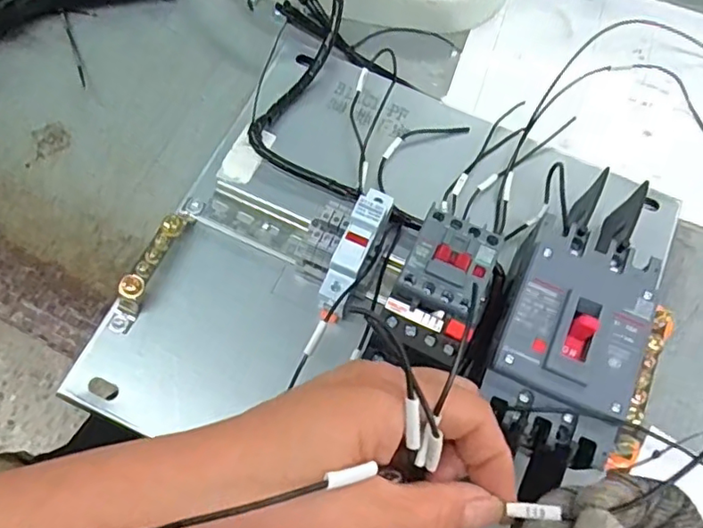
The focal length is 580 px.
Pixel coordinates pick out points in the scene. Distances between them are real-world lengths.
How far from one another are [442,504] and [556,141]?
324 millimetres

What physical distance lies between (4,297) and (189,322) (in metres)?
0.13

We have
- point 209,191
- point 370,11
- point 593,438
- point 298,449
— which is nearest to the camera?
point 298,449

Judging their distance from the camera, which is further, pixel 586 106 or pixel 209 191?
pixel 586 106

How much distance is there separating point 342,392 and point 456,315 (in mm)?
92

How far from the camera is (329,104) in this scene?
44.7 centimetres

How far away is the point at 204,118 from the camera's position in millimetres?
450

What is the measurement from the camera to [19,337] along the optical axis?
0.98 m

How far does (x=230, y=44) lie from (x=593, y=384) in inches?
14.64

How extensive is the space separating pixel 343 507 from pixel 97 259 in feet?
0.92

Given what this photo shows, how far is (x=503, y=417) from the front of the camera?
0.31 m

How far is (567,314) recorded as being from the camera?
0.32 metres

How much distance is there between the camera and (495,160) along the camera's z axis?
42.9 cm

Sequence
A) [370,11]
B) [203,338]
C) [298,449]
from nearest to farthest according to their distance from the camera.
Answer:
[298,449], [203,338], [370,11]

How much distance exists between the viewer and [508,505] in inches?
8.95

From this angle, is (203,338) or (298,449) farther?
(203,338)

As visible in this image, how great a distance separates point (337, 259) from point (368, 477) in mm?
158

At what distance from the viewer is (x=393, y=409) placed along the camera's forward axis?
0.692 feet

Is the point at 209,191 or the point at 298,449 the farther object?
the point at 209,191

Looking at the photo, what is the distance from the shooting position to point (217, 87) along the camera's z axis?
1.509 ft

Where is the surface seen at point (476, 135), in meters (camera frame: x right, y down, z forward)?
(0.094, -0.097, 0.437)

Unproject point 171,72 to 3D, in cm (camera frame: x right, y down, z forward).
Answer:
(-14.4, -15.3, 46.6)

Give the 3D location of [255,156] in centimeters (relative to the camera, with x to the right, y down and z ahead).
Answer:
(-6.9, -7.7, 41.9)
